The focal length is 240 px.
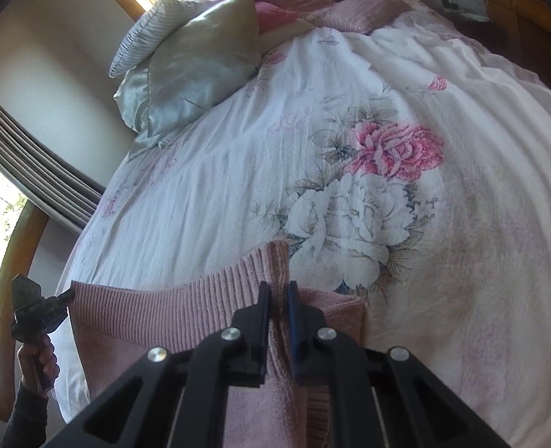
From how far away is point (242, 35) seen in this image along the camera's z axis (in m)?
0.549

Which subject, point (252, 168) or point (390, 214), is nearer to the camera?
point (390, 214)

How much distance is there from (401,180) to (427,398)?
218mm

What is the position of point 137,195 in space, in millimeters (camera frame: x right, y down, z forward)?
(-387, -83, 583)

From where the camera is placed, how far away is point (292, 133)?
0.344 metres

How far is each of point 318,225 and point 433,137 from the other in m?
0.177

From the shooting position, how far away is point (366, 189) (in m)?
0.237

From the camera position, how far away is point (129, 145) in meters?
1.666

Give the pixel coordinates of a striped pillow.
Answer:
(138, 41)

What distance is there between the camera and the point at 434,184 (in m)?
0.197

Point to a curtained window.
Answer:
(15, 171)

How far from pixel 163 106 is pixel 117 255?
1.684ft

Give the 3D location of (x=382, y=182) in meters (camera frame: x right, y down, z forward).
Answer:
(0.113, -0.044, 0.230)

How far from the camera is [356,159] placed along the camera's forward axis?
26.3 centimetres

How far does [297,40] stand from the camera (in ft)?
2.003

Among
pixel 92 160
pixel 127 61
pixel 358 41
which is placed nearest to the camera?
pixel 358 41

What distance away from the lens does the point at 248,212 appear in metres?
0.313

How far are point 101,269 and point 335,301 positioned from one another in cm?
60.5

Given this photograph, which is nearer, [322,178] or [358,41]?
[322,178]
